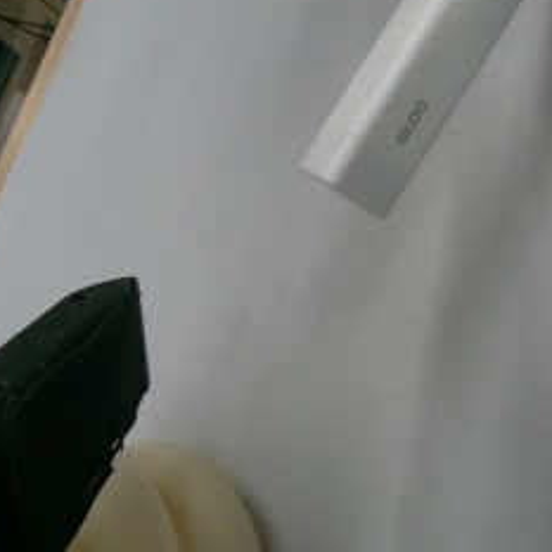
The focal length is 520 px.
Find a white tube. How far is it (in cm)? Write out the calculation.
Location: (439, 36)
Endpoints: (372, 49), (456, 102)
Apparent size = √((456 - 372)² + (102 - 49)²) = 99 px
Physical size ≈ 2.3 cm
Distance = focal length × physical size / apparent size = 520 × 2.3 / 99 = 12.1 cm
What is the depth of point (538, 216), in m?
0.153
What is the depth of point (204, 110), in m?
0.273
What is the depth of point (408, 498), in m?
0.146
